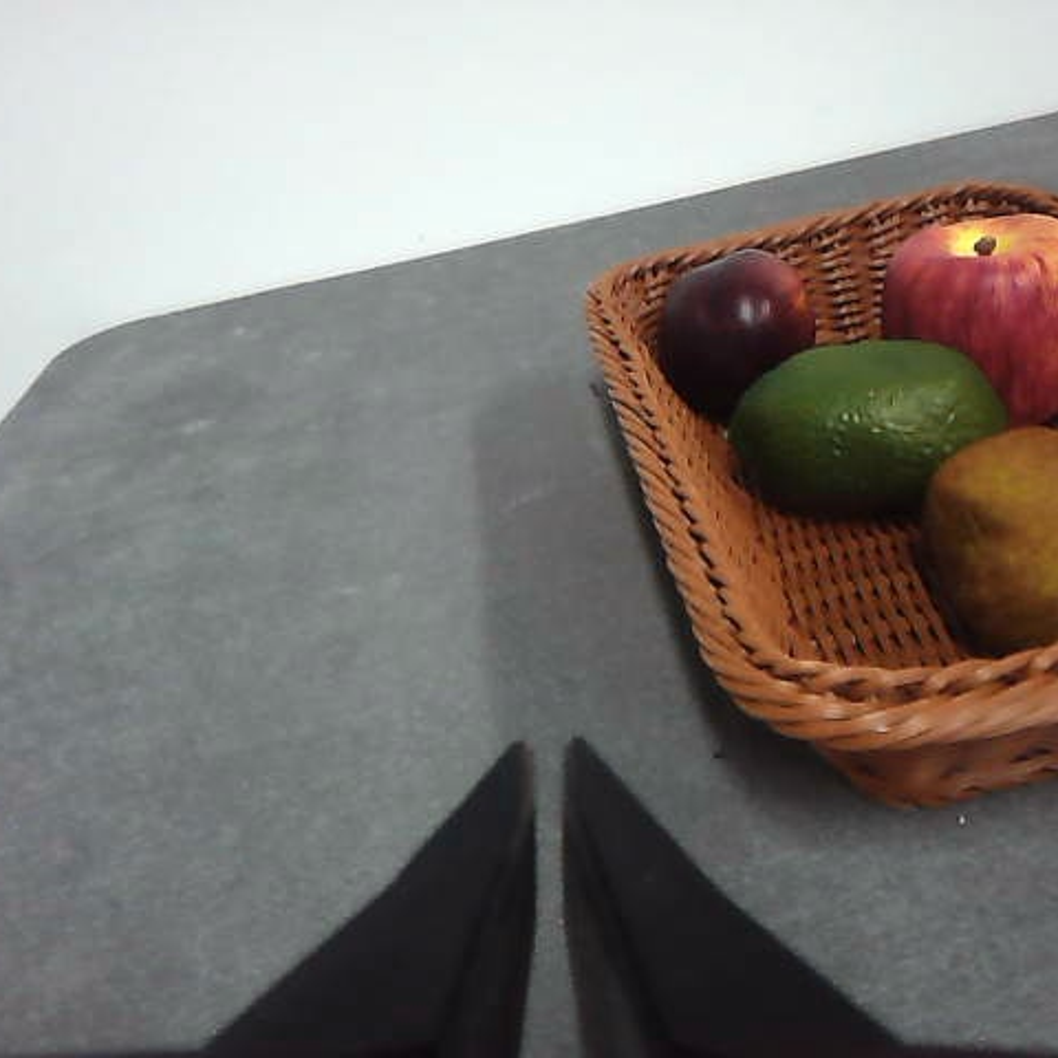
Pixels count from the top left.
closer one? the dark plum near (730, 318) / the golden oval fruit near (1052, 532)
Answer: The golden oval fruit is nearer.
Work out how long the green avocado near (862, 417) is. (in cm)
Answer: My estimate is 8.5 centimeters.
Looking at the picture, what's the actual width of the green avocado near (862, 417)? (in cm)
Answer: Somewhere near 5.6 centimeters.
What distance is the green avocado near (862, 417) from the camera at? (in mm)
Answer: 306 millimeters.
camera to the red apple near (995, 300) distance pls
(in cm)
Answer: Close to 32.5 centimeters.
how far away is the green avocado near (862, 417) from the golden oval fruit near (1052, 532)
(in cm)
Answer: Around 7.5 centimeters.
